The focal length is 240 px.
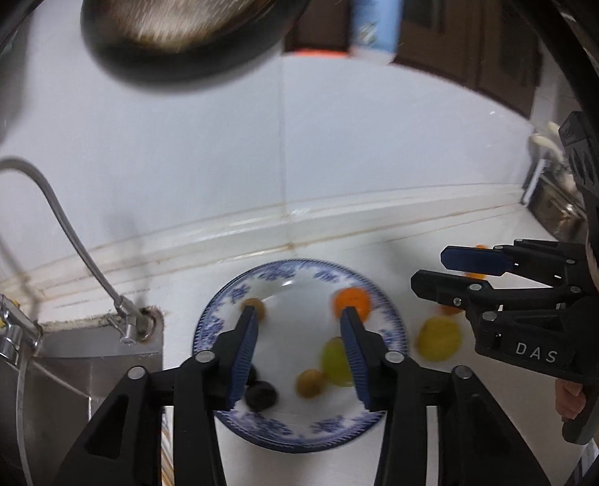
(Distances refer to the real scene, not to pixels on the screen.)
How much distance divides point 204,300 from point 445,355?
0.894ft

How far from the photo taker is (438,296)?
111 mm

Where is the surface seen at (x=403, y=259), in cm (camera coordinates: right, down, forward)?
(14.8, 2.2, 31.8)

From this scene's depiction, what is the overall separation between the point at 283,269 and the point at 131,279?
0.734 feet

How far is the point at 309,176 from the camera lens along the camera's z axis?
28.8 centimetres

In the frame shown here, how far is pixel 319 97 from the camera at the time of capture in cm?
22.4

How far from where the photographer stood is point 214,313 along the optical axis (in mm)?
241

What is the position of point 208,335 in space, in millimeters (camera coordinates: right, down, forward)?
(-94, 94, 221)

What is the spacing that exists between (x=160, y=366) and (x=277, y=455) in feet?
0.521

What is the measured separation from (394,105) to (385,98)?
18 mm

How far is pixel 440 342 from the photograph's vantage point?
0.601ft

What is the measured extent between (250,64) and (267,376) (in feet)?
0.981

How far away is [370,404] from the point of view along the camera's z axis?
0.209 ft

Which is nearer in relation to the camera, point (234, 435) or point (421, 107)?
point (234, 435)

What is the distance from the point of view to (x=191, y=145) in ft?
0.715

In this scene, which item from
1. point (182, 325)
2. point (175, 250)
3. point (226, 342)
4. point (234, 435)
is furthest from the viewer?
point (175, 250)

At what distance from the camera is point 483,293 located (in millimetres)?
90

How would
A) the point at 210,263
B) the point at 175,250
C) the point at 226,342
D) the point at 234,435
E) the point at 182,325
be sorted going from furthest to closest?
the point at 210,263
the point at 175,250
the point at 182,325
the point at 234,435
the point at 226,342

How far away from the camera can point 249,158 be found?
0.820ft

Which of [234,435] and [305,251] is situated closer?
[234,435]

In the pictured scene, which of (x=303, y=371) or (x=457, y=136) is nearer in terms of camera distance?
(x=303, y=371)

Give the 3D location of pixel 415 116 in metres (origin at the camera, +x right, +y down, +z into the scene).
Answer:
(0.156, -0.173, 0.264)

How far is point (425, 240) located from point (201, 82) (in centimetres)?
37.4
